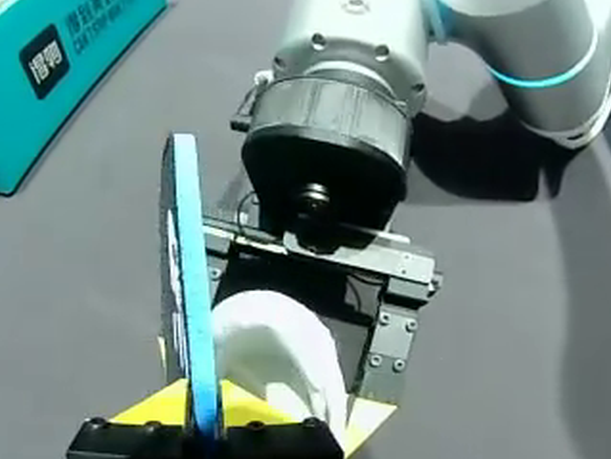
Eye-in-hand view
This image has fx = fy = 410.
The distance from the camera to the spot at column 359, row 8 comes out to 20 centimetres.
The range offset of the spot at column 200, row 37 beyond the spot at column 521, row 190 is 10 centimetres.
A straight line from the spot at column 200, row 37 to the spot at column 345, row 127 would be 38 centimetres long.
The range from the camera to the spot at column 345, row 127 is 14 centimetres.
The z-distance from the camera to the spot at column 142, row 16 is 43 centimetres.
The depth of the spot at column 121, row 247 is 27 centimetres.
The distance between the lens and the spot at column 535, row 293 is 28 centimetres.
